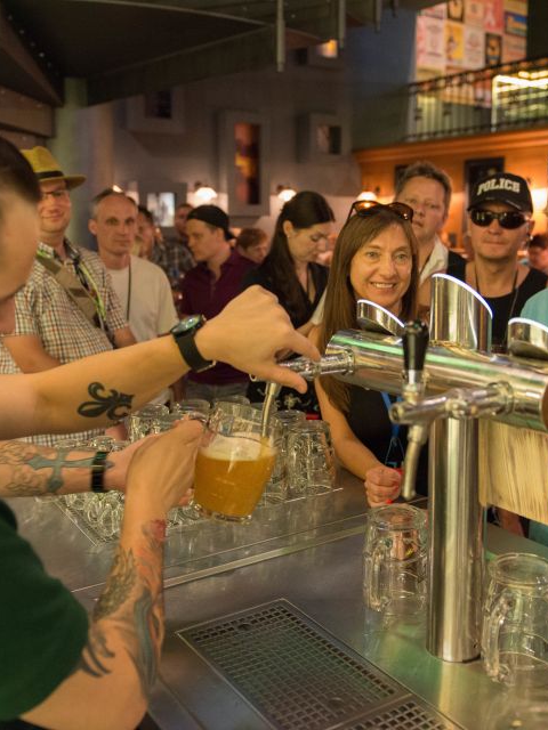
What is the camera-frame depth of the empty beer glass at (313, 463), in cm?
182.3
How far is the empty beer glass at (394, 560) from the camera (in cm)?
126.6
